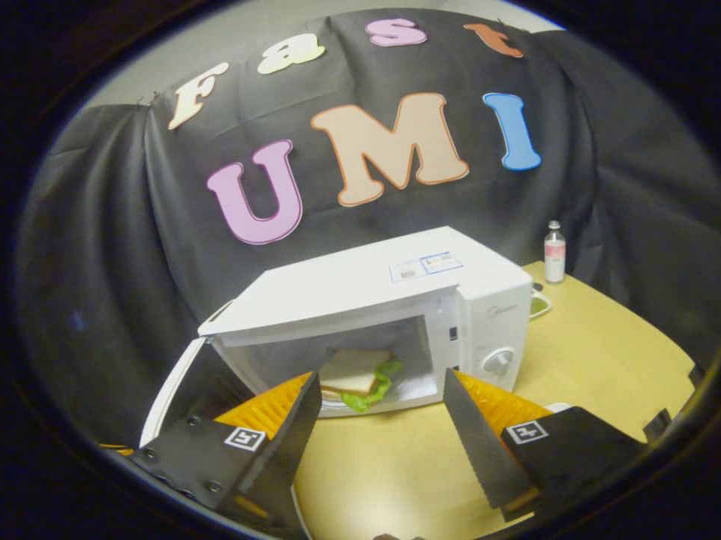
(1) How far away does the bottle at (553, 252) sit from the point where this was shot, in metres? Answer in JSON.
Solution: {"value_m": 0.491}
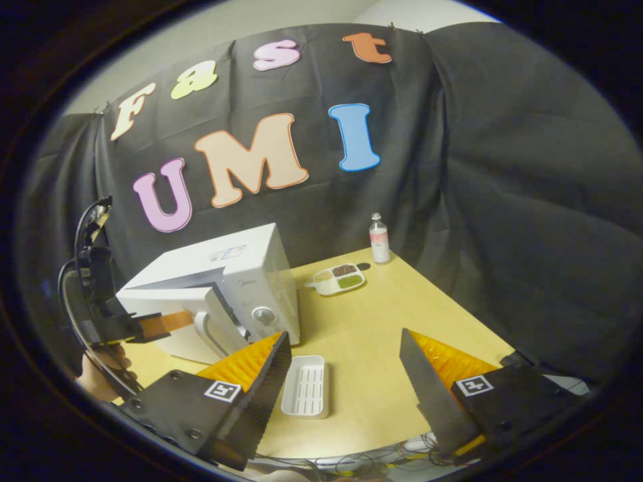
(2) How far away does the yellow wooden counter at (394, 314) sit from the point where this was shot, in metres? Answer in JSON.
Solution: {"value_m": 0.461}
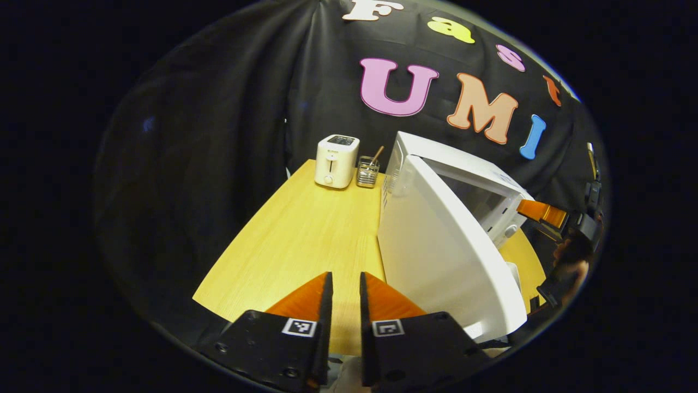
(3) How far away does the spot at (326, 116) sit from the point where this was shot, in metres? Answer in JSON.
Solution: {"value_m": 0.678}
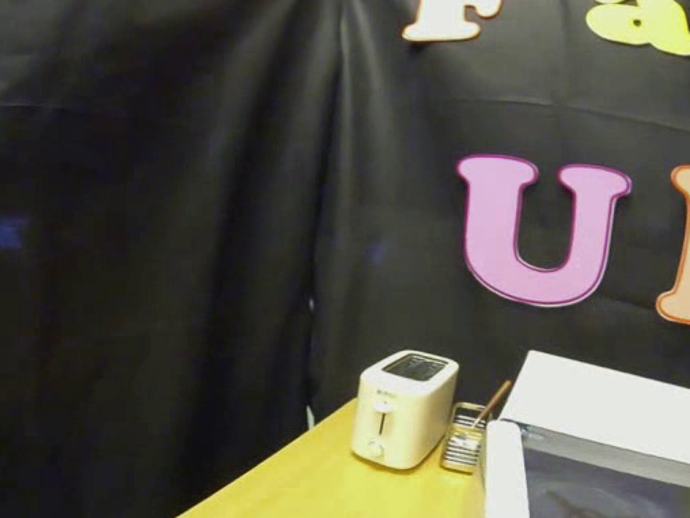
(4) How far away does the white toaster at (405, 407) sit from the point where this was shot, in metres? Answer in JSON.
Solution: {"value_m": 0.594}
